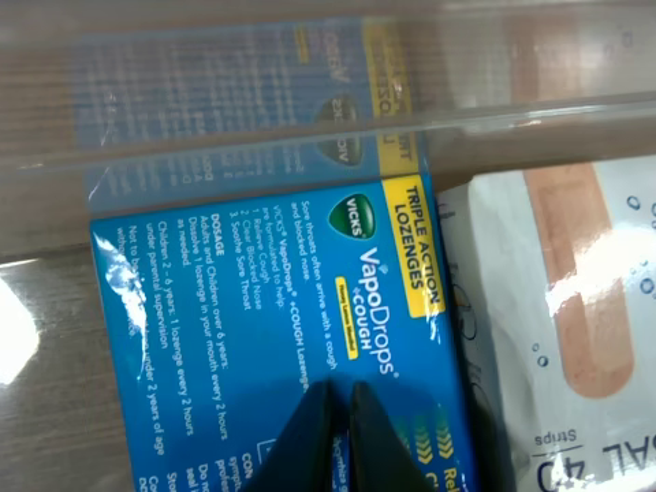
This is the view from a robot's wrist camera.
Input: Depth of the surface at (99, 332) from the viewer?
Output: About 0.121 m
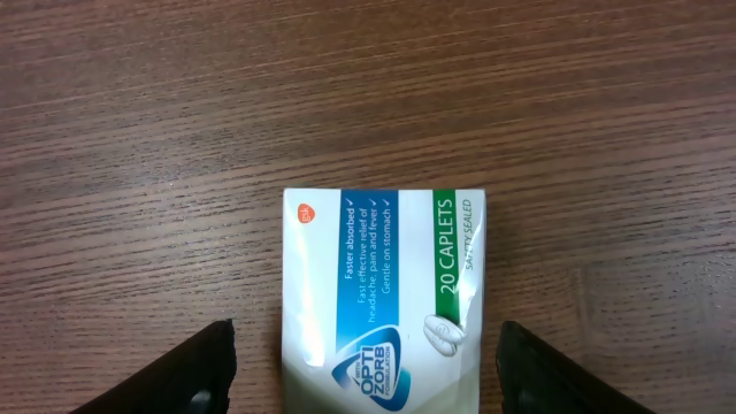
Input: Depth of the surface at (238, 109) from the viewer?
Output: About 0.126 m
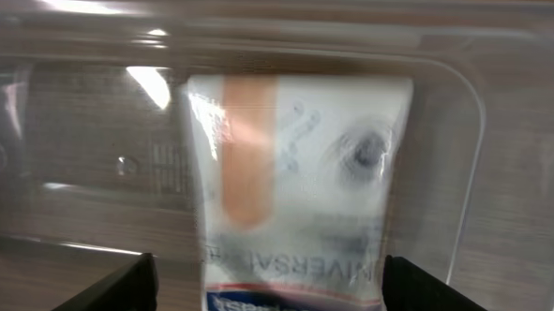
Input: Depth of the surface at (525, 12) from the viewer?
Output: About 0.133 m
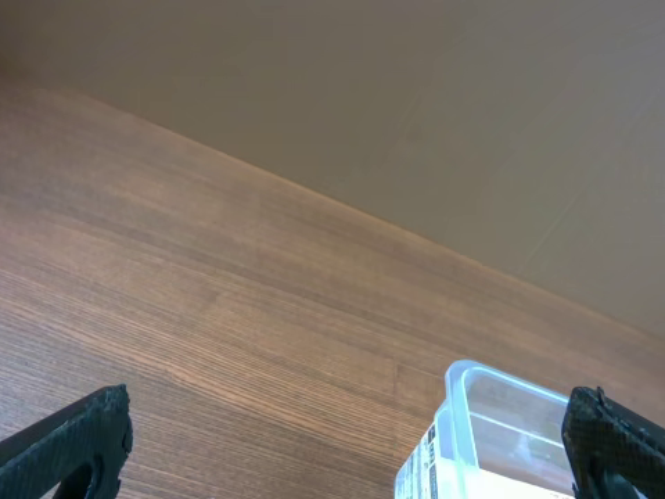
Input: Depth of the surface at (35, 158) from the viewer?
Output: About 0.443 m
